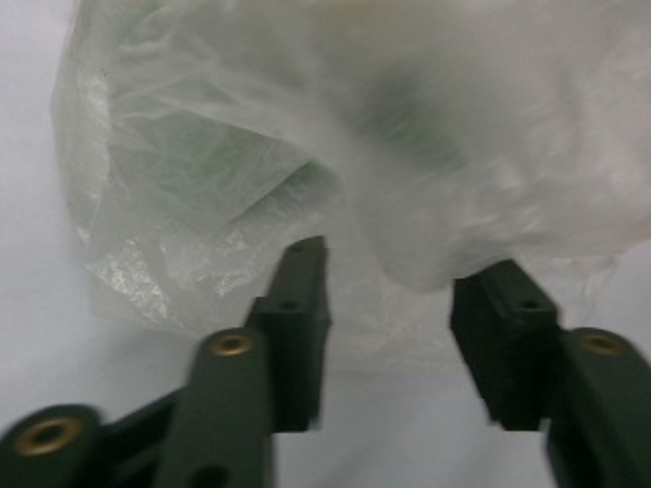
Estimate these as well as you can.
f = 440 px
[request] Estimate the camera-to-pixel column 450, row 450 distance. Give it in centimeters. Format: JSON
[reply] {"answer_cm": 13.7}
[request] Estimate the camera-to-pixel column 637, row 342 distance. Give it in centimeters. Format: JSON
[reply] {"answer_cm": 17.4}
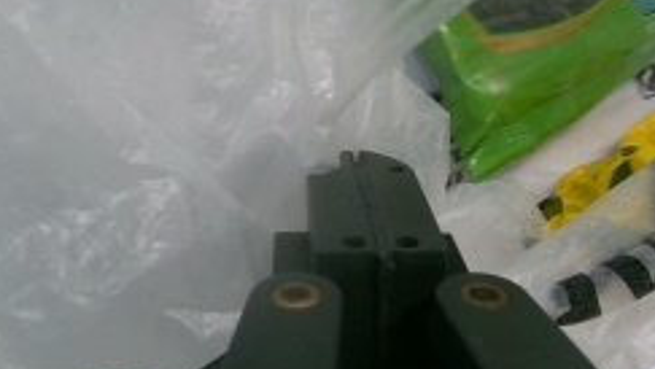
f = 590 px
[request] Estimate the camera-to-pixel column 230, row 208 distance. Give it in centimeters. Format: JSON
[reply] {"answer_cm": 10.9}
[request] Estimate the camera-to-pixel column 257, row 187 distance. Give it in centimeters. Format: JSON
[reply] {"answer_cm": 11.3}
